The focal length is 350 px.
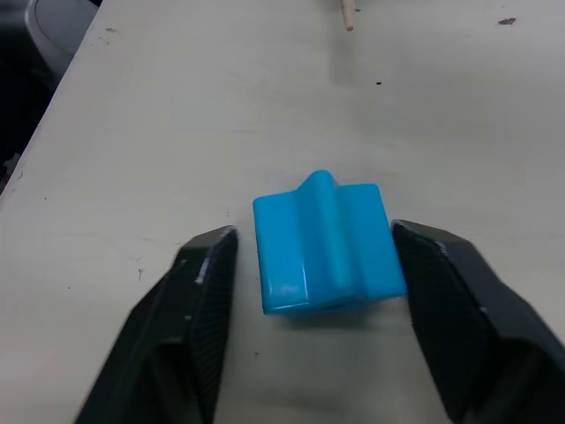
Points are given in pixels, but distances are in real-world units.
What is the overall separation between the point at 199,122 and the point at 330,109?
4.5 cm

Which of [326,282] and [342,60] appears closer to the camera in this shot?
[326,282]

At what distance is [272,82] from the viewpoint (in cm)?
12.3

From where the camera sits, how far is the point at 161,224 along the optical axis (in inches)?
4.01

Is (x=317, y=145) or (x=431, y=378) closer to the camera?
(x=431, y=378)

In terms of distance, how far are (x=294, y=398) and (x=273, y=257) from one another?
0.034 metres

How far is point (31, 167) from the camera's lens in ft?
0.362

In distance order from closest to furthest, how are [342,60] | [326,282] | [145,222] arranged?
[326,282] → [145,222] → [342,60]

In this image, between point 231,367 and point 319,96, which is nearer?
point 231,367

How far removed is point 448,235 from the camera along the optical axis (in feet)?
0.279

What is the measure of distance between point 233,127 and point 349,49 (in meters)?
0.055

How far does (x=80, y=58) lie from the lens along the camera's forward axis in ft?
0.426

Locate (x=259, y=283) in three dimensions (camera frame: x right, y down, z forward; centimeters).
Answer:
(-0.6, 2.0, 9.4)

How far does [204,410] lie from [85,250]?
0.057 m

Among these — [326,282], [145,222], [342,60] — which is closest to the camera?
[326,282]

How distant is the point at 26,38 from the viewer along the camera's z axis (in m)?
0.289

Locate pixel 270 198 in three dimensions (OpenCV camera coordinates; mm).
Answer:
(-3, -3, 92)

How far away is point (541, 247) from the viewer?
3.80 inches

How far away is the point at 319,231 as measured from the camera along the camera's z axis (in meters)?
0.079

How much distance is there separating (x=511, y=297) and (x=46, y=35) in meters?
0.374

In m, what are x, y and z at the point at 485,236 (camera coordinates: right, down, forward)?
(0.059, 0.008, 0.098)

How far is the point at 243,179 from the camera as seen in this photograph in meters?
0.108

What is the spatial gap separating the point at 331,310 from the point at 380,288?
1.5 cm
